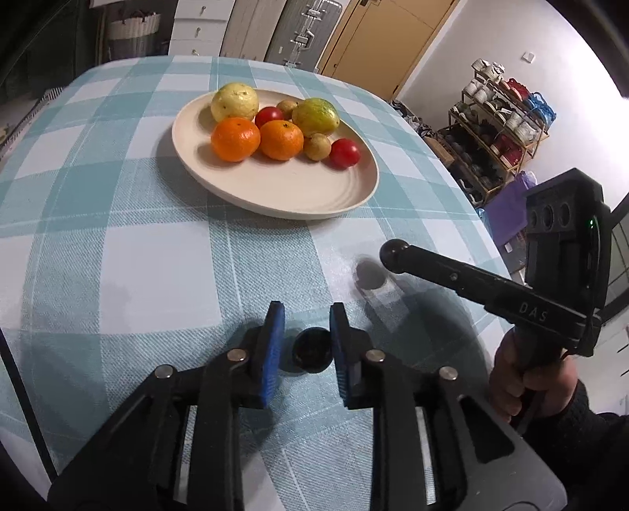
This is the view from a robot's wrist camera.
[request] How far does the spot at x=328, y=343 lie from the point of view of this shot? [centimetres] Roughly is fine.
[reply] Approx. 13 cm
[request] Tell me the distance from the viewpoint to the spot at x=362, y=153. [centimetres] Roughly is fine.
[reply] Approx. 27 cm
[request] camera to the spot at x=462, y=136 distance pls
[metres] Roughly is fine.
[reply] Approx. 1.55 m
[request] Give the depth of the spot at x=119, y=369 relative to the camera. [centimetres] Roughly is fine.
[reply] Approx. 10 cm
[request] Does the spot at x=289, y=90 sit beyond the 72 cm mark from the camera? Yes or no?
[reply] No
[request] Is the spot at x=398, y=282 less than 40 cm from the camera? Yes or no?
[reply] Yes
